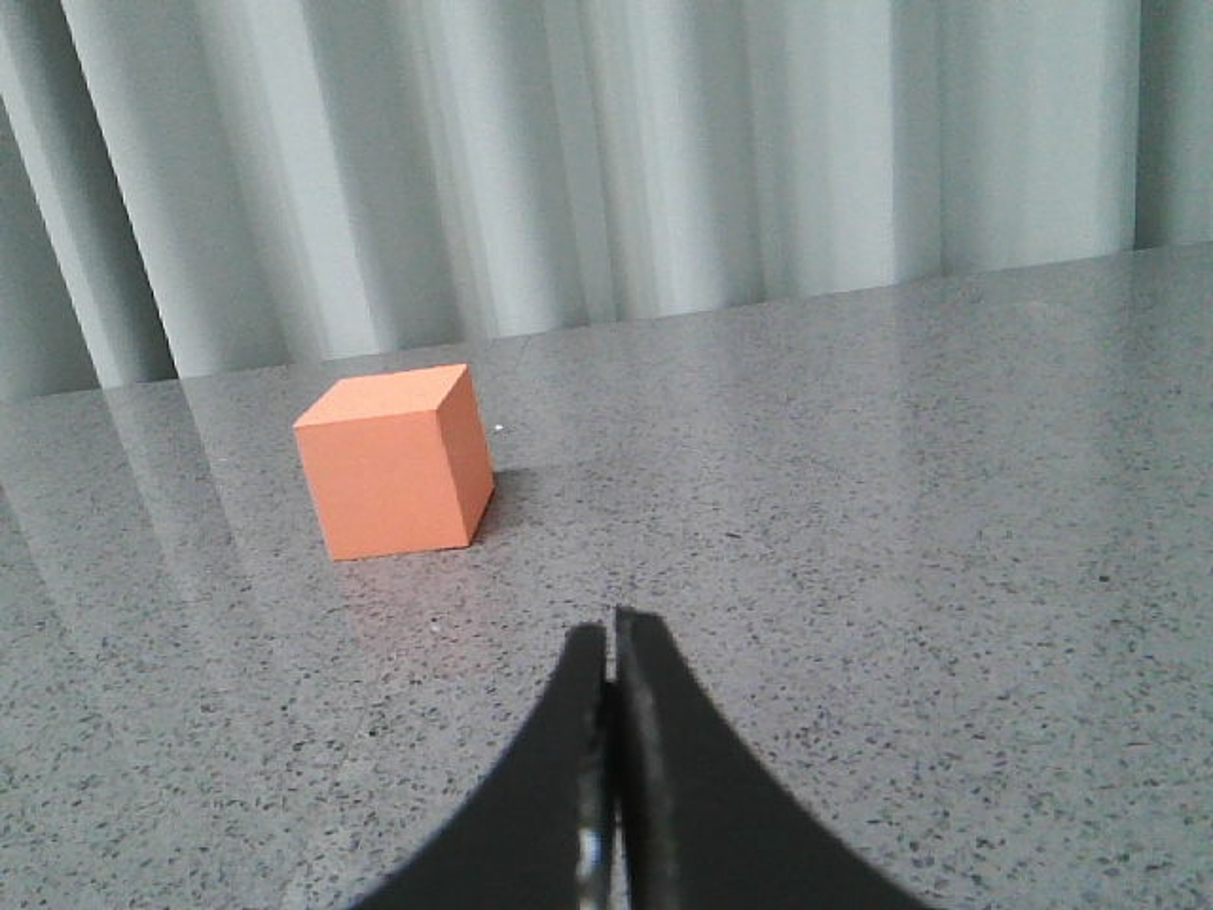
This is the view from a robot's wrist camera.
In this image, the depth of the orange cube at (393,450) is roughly 37.8 cm.
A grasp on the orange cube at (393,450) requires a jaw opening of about 8.2 cm.
